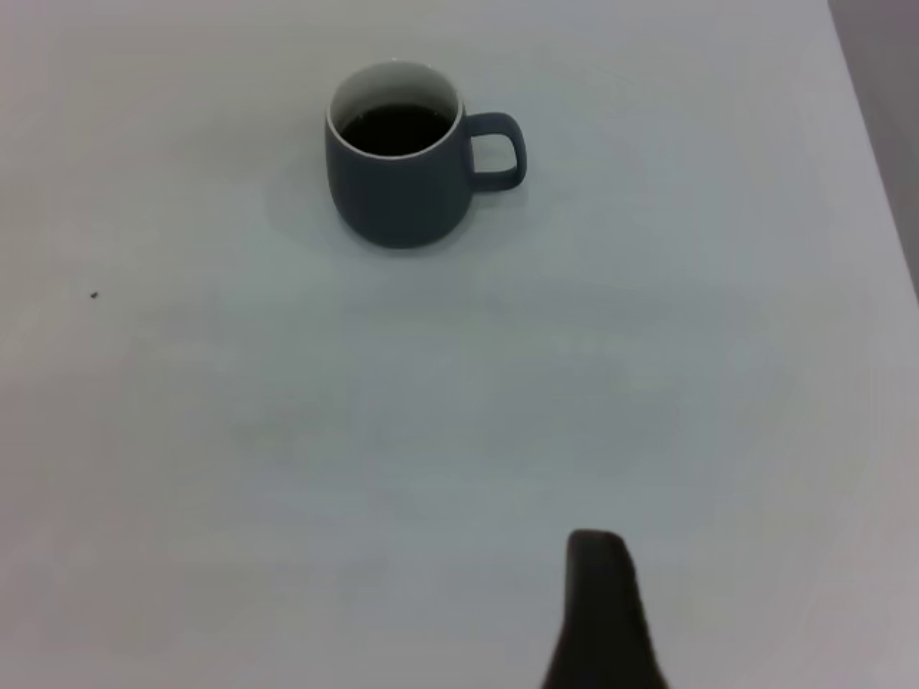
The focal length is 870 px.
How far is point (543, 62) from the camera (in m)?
0.670
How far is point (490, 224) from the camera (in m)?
0.594
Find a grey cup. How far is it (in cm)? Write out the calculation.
Position in the image: (404, 160)
Edge pixels: (359, 71), (462, 218)
Size in the image = √((462 - 359)² + (218 - 71)²) = 179 px
Real size ≈ 11.3 cm
Distance from the camera = focal length × real size / size in the image = 870 × 11.3 / 179 = 54.9 cm
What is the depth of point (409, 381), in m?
0.534
